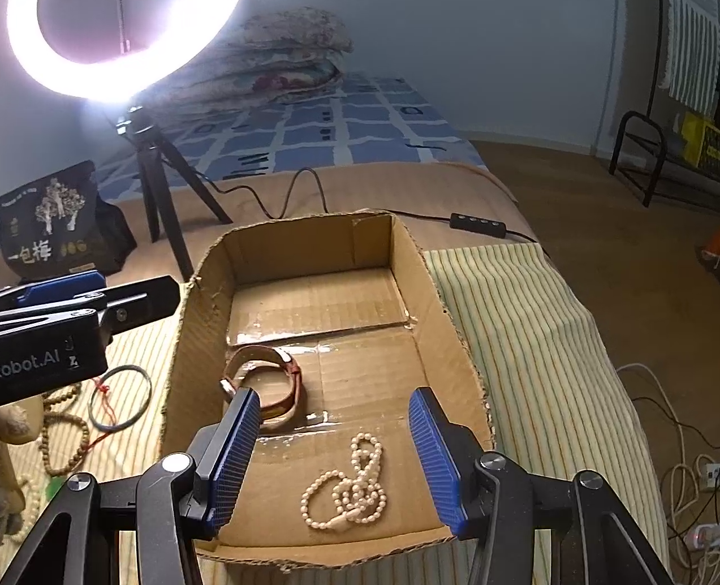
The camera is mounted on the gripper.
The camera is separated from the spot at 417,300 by 0.3 m.
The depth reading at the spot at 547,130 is 1.5 m.
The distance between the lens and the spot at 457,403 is 0.2 m.
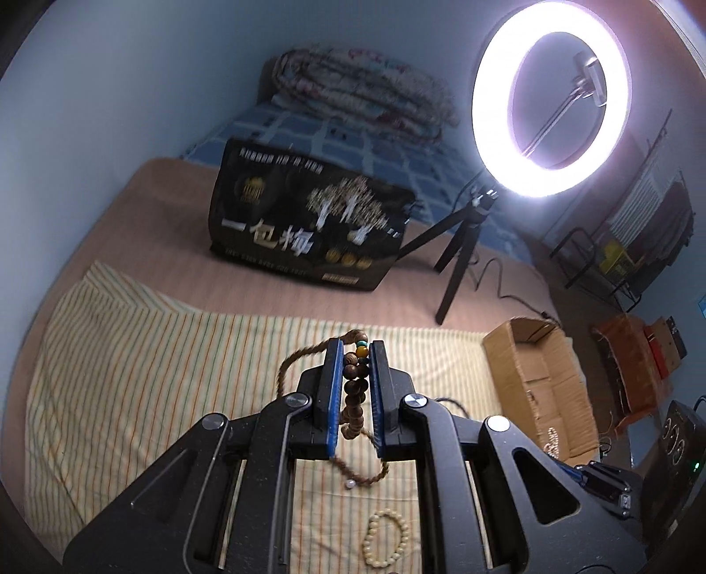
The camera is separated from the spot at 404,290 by 0.4 m.
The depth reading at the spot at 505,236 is 0.7 m.
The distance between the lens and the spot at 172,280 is 0.3 m.
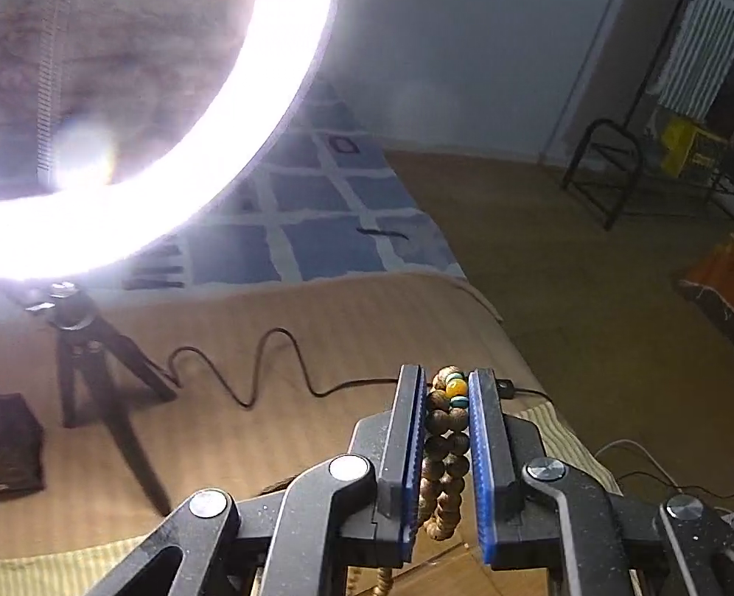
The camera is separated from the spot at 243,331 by 0.5 m.
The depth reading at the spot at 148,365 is 0.3 m.
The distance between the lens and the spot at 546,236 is 1.4 m.
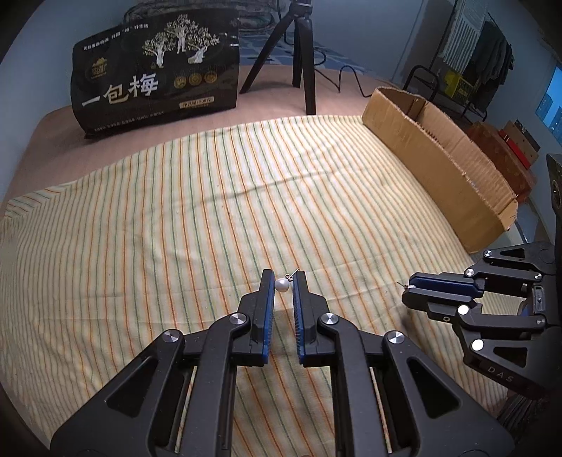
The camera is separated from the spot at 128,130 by 0.2 m.
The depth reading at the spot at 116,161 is 0.2 m.
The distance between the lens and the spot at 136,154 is 0.2 m.
